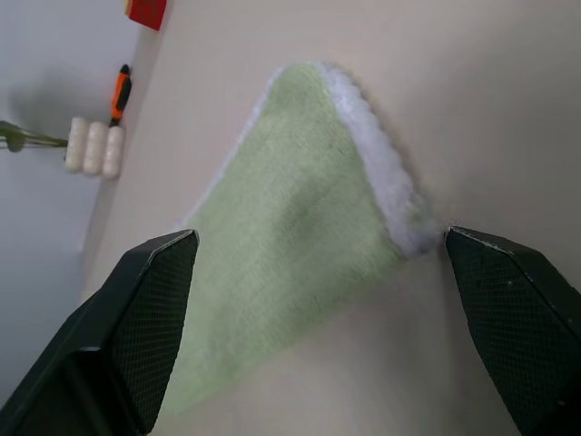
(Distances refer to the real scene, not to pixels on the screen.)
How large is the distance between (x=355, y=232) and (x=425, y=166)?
0.029 metres

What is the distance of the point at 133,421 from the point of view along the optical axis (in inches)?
2.44

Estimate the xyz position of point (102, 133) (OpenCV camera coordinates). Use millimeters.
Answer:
(-306, -140, 591)

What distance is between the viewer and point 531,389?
65 mm

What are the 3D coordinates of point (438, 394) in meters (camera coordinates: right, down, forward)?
(0.040, 0.046, 0.093)

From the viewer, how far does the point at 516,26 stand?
93 mm

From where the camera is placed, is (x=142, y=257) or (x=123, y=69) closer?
(x=142, y=257)

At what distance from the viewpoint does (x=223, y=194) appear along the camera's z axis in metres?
0.213

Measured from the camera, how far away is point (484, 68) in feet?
0.319

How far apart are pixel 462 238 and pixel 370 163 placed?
0.038 m

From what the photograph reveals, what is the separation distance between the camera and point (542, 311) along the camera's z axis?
2.41 inches

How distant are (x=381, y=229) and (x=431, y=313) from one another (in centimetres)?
2.7

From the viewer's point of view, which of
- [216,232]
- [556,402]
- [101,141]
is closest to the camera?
[556,402]

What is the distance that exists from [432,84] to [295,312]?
0.317 ft

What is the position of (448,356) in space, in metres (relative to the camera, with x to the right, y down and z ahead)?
(0.042, 0.036, 0.092)

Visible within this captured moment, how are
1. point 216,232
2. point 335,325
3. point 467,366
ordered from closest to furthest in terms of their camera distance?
point 467,366
point 335,325
point 216,232

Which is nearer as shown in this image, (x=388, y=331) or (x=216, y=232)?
(x=388, y=331)

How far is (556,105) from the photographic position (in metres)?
0.083

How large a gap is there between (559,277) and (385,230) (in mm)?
47

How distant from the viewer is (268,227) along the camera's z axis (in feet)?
0.540

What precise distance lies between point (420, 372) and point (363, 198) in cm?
5.3

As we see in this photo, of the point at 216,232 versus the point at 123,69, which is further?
the point at 123,69

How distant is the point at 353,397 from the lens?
0.380 feet
